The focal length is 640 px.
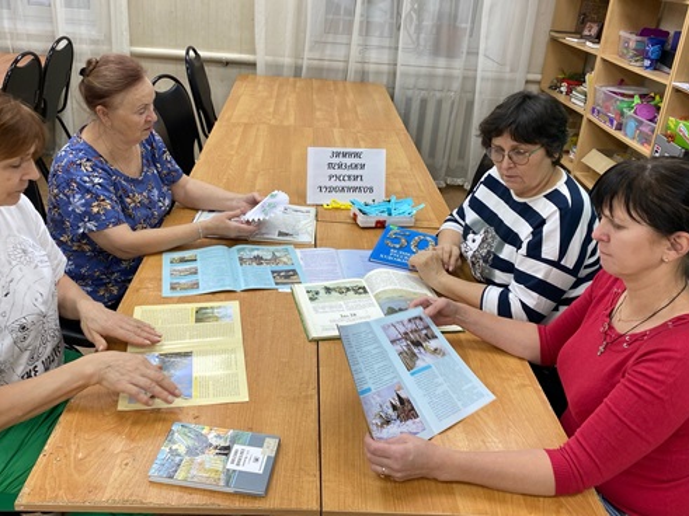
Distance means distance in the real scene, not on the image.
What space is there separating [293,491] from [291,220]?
109cm

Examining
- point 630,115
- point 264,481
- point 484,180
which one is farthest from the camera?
point 630,115

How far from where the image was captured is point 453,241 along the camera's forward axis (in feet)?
6.02

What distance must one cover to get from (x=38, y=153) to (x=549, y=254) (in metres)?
1.13

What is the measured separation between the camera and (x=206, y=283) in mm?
1557

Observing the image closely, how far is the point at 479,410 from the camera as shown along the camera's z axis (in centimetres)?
120

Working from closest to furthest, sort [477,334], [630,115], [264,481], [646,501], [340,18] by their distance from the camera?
1. [264,481]
2. [646,501]
3. [477,334]
4. [630,115]
5. [340,18]

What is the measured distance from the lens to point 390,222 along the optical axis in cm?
201

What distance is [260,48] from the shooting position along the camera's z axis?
12.5ft

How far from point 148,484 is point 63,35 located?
3393mm

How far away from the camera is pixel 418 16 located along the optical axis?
3.76m

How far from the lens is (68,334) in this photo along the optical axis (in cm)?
163

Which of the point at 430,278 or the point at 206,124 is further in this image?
the point at 206,124

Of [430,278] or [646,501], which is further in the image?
[430,278]

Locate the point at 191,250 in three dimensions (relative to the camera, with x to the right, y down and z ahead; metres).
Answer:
(-0.42, -0.02, 1.75)

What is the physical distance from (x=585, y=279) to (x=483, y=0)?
106 inches

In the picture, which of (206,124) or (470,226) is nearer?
(470,226)

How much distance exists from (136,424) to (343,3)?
10.5 ft

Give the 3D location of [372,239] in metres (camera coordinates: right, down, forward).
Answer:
(0.08, -0.06, 1.91)

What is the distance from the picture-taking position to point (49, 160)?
4.09 meters

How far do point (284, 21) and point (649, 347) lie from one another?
126 inches

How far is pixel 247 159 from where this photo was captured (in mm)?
2483

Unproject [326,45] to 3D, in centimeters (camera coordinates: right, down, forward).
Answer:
(-11, -128, 384)
